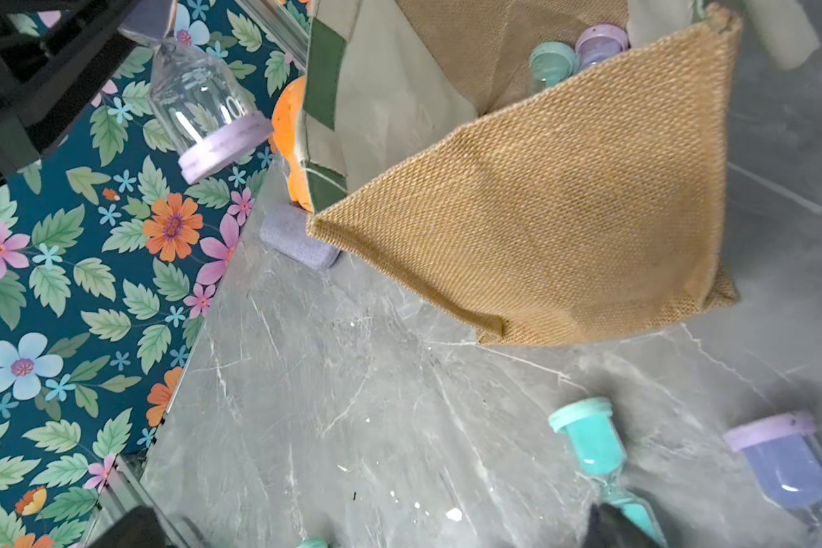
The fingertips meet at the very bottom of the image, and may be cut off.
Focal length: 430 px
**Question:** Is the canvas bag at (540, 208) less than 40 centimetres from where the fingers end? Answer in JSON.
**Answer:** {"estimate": true}

